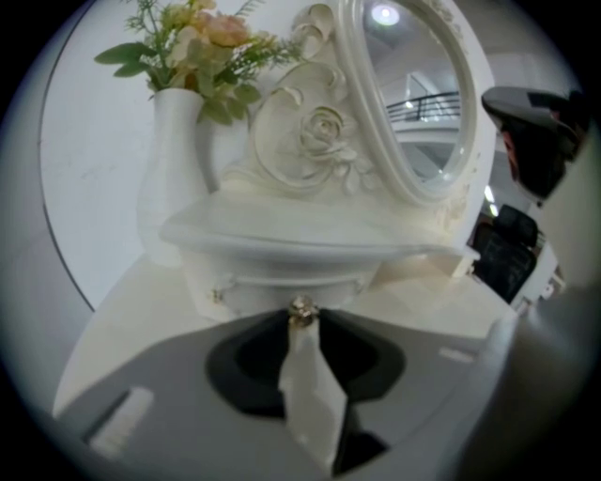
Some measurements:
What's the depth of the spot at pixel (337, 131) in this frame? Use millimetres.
The spot at pixel (337, 131) is at a depth of 142 millimetres.

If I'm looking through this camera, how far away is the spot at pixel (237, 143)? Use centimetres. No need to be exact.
The depth of the spot at pixel (237, 143) is 16 centimetres.

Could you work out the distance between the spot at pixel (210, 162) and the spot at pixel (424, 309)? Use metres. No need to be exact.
Between the spot at pixel (210, 162) and the spot at pixel (424, 309), the distance is 0.39 metres.

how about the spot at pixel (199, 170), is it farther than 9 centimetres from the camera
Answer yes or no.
Yes.

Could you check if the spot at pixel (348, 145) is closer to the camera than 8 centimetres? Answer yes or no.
No.

